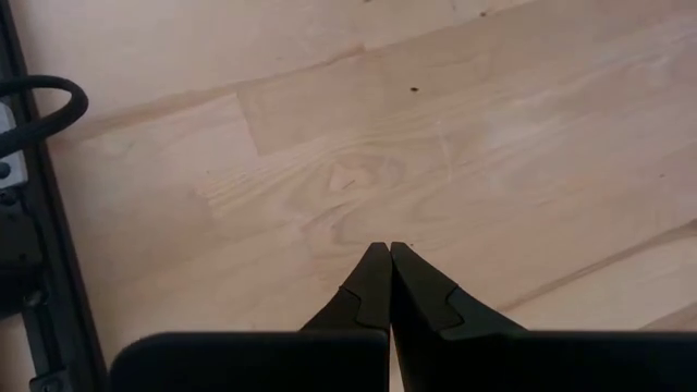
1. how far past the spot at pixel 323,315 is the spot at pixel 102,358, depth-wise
The spot at pixel 102,358 sits deeper in the scene than the spot at pixel 323,315, by 12.9 centimetres.
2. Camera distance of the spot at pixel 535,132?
The spot at pixel 535,132 has a depth from the camera of 24.1 centimetres.
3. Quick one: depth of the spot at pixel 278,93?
The spot at pixel 278,93 appears at a camera distance of 23.1 centimetres.
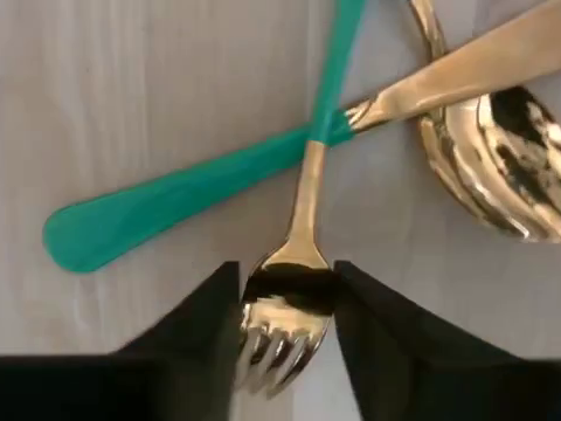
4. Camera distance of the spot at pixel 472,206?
The spot at pixel 472,206 has a depth from the camera of 10.9 centimetres.
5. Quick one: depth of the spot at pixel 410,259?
The spot at pixel 410,259 appears at a camera distance of 12.8 centimetres.
